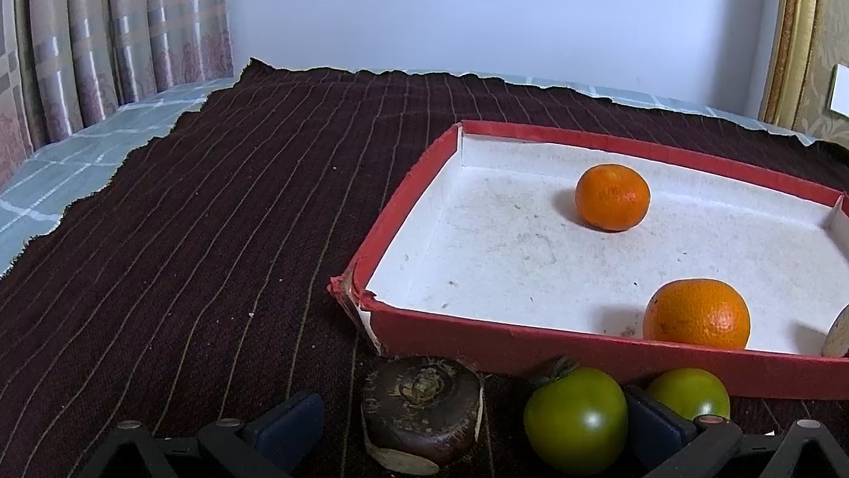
1. To push the dark cloth near (174,304) aside, should the gripper travel along the right or left part of the frame?
Left.
2. The dark cloth near (174,304) should sit in the middle of the final image. Adding canvas is not allowed, only trimming: which side, left or right?
Right.
